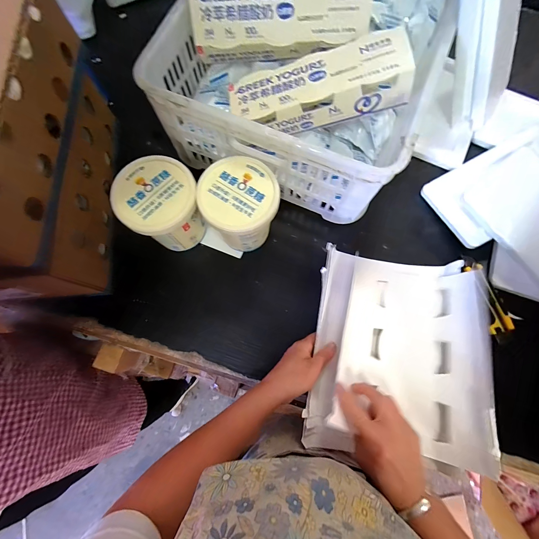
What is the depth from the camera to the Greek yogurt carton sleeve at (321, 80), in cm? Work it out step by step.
Opposite edges: (230, 111), (414, 61)
True size across the view: about 30.7 cm
Apparent size = sqrt((414 - 230)^2 + (111 - 61)^2) = 191 px
Focal length: about 270 px
Distance from the camera = focal length * true size / apparent size = 270 * 30.7 / 191 = 43.4 cm
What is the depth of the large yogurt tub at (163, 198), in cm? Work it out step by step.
Opposite edges: (168, 156), (168, 249)
True size across the view: about 15.1 cm
Apparent size = 249 - 156 = 93 px
Distance from the camera = focal length * true size / apparent size = 270 * 15.1 / 93 = 43.8 cm
